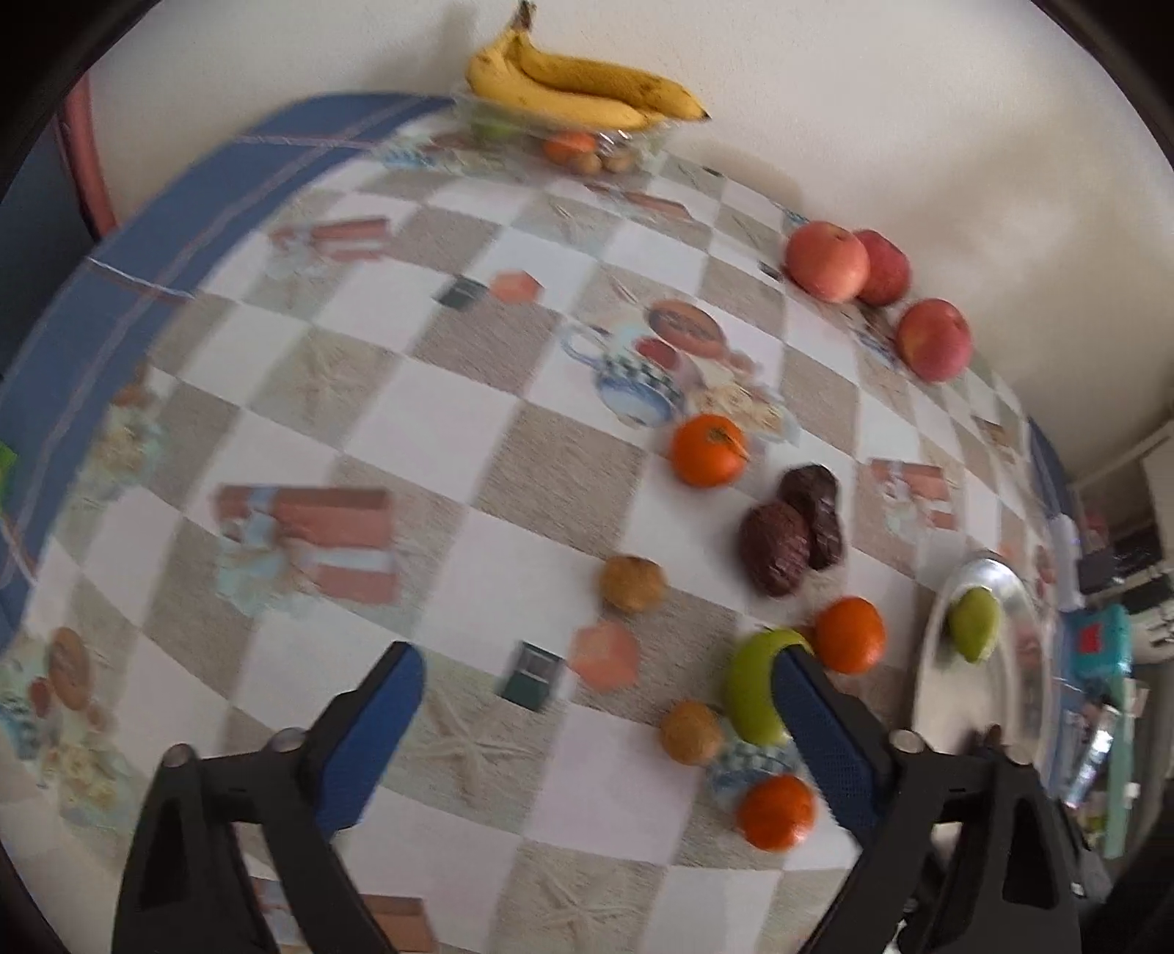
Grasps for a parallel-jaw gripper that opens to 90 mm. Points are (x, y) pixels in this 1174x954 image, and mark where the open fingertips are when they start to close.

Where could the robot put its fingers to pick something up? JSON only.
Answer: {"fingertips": [[597, 539], [654, 635]]}

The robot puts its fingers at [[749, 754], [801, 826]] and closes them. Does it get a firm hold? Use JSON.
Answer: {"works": true}

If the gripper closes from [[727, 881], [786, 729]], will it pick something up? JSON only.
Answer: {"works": true}

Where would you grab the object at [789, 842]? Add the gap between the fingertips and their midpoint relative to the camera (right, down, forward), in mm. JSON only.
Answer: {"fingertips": [[718, 859], [797, 750]], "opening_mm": 63, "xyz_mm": [76, 131, 164]}

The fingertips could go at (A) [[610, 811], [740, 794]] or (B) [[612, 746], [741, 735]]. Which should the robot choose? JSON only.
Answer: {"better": "B", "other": "misses"}

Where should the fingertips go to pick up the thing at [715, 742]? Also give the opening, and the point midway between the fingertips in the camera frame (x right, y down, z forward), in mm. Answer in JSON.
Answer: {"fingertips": [[663, 784], [696, 676]], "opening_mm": 49, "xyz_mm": [36, 89, 171]}

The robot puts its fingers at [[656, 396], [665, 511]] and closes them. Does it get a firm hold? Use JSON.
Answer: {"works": false, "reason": "slips"}

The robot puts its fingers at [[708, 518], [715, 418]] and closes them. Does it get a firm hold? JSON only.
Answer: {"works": true}

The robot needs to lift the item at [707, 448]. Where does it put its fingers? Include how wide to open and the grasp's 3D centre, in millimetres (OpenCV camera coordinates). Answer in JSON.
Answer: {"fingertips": [[688, 520], [705, 407]], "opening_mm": 66, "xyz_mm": [50, -28, 215]}

